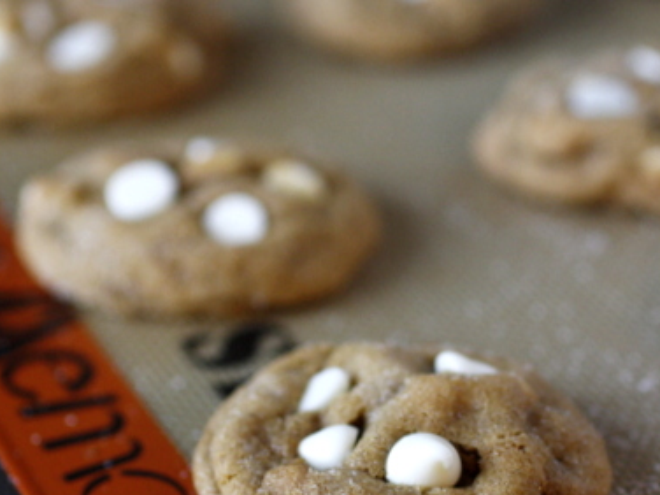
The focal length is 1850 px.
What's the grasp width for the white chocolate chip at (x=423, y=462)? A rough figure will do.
11 mm.
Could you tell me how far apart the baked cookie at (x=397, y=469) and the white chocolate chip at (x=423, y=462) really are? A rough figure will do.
4 mm.
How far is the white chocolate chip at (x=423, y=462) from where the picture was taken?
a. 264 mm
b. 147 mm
a
